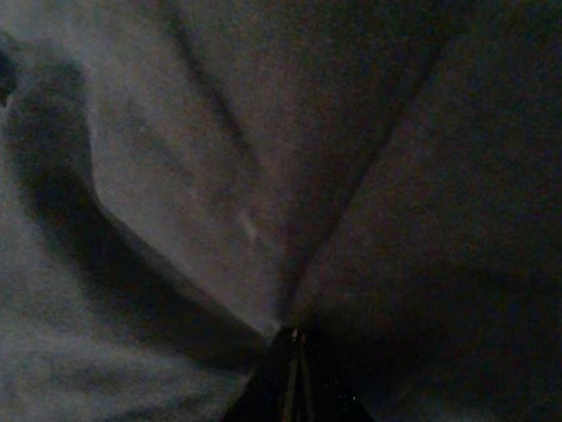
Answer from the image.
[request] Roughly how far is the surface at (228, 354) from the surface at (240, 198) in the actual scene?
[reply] Close to 1.7 in.
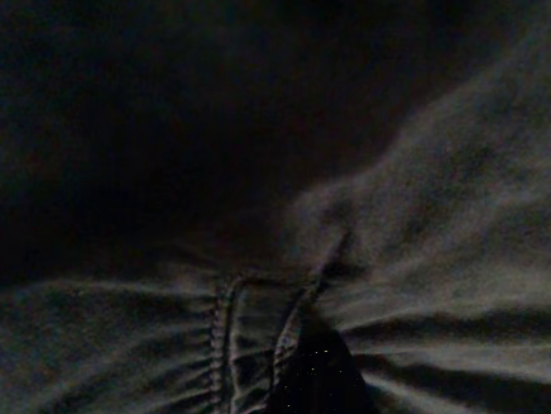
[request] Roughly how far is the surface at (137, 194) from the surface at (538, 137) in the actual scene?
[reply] Close to 3.2 in.
